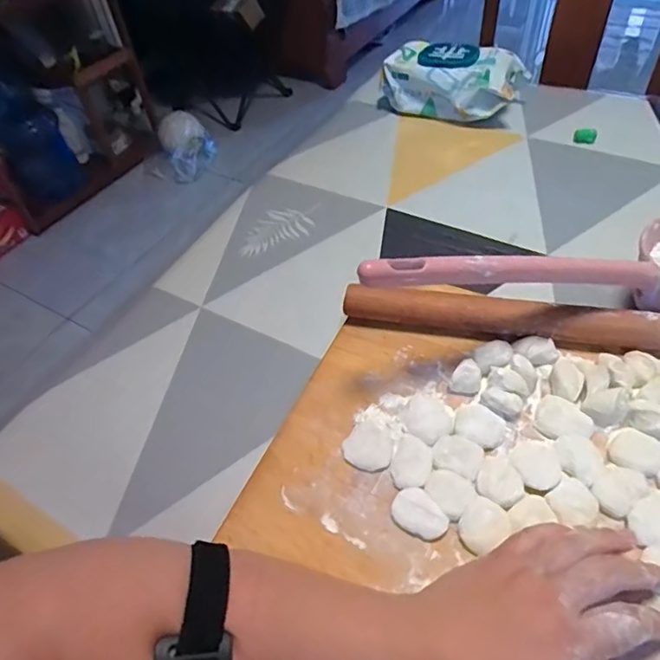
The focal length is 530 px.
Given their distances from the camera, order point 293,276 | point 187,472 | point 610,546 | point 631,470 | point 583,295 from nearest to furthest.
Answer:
point 610,546 → point 631,470 → point 187,472 → point 583,295 → point 293,276

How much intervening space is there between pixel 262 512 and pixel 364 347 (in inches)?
6.44

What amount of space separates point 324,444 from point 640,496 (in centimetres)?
22.1

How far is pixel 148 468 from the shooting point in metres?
0.429

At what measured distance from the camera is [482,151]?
0.715 metres

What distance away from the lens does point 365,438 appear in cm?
40.6

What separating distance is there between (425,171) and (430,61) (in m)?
0.167

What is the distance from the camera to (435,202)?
63.4 centimetres

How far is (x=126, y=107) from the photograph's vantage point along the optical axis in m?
2.309

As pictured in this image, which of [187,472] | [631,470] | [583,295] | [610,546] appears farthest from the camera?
[583,295]

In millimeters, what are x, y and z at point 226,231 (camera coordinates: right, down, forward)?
(-122, -116, 625)

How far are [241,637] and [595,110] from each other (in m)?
0.784

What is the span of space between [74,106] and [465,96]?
1.781 meters

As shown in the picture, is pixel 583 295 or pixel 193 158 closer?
pixel 583 295

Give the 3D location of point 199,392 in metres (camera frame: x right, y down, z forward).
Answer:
(-0.117, 0.057, 0.477)

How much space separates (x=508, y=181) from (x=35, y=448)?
0.593 metres

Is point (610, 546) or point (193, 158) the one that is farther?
point (193, 158)

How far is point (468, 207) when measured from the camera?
62.3cm

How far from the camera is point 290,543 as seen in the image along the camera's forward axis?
1.205 ft

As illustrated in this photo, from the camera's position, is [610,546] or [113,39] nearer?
[610,546]

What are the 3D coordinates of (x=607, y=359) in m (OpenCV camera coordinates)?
(0.220, 0.023, 0.421)

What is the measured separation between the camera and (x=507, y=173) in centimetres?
66.2

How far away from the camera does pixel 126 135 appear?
204.9 cm
